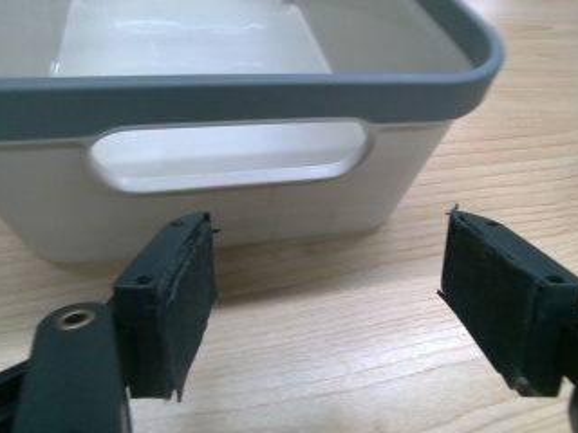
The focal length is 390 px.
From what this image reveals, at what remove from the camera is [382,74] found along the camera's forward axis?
11.5 cm

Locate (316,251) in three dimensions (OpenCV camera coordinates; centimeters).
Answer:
(1.3, 1.6, 18.1)

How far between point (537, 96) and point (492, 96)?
41 millimetres

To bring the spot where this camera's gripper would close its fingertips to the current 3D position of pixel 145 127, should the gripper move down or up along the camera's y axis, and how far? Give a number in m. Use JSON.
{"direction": "up", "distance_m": 0.032}

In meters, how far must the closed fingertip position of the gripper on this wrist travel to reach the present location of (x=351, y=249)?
0.074

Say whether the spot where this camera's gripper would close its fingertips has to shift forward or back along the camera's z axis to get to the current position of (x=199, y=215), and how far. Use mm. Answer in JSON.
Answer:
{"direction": "back", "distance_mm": 18}

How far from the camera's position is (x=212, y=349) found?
14.7 centimetres

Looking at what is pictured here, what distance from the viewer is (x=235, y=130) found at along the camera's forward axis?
8.90 inches

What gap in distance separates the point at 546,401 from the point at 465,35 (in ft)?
0.472

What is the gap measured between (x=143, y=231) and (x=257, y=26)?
21.7 centimetres

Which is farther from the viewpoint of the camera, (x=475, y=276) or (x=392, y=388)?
(x=392, y=388)

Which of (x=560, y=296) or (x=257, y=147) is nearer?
(x=560, y=296)

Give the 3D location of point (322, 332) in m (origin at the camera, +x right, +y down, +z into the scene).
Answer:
(0.013, 0.046, 0.156)

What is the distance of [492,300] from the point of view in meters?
0.080

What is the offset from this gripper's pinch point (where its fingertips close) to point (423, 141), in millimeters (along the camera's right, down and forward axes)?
(39, -35, 29)

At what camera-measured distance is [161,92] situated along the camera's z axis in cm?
10.1

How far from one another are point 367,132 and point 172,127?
6.2 cm

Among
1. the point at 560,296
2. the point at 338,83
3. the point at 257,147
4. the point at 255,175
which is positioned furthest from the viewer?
the point at 257,147

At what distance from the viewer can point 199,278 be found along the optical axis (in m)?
0.088

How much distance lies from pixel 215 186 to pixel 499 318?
0.092 metres

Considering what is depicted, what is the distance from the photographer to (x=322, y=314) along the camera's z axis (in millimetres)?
161

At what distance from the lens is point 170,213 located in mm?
142

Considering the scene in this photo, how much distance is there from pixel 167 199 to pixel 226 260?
4.7cm

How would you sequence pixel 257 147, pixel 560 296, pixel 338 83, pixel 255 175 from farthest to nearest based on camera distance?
pixel 257 147 → pixel 255 175 → pixel 338 83 → pixel 560 296

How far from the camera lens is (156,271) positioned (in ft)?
0.231

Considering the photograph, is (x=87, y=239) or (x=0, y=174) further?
(x=87, y=239)

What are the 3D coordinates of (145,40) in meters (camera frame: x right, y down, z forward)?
(-0.099, -0.122, 0.270)
